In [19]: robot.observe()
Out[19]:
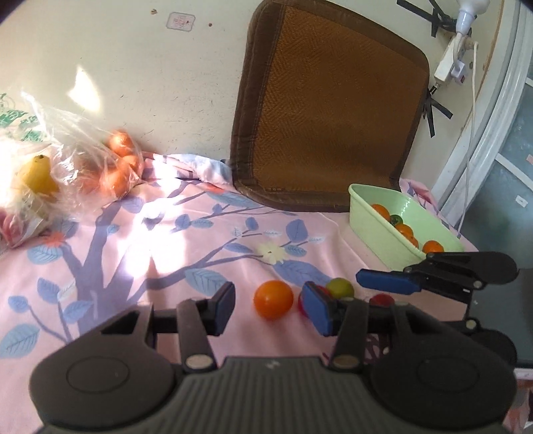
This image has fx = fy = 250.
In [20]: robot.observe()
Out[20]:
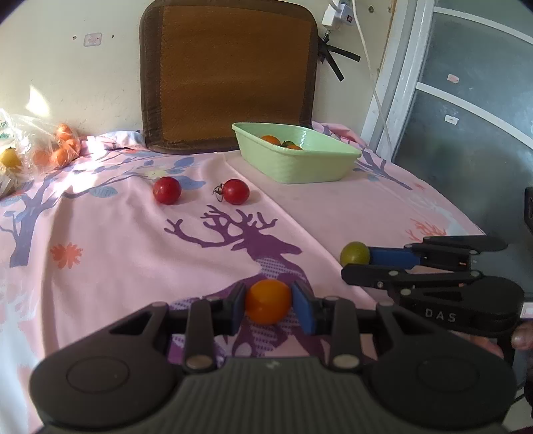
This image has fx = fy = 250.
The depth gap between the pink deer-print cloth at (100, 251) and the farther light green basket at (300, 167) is 14.4 cm.
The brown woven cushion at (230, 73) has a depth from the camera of 40.7 cm.
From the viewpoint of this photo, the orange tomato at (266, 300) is 13.4 cm away.
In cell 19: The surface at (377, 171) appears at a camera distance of 46.7 cm.
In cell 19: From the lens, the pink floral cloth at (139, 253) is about 18.6 cm away.
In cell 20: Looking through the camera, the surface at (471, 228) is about 36.7 cm away.
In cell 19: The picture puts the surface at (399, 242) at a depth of 25.7 cm.
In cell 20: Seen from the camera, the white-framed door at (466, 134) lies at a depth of 44.3 cm.
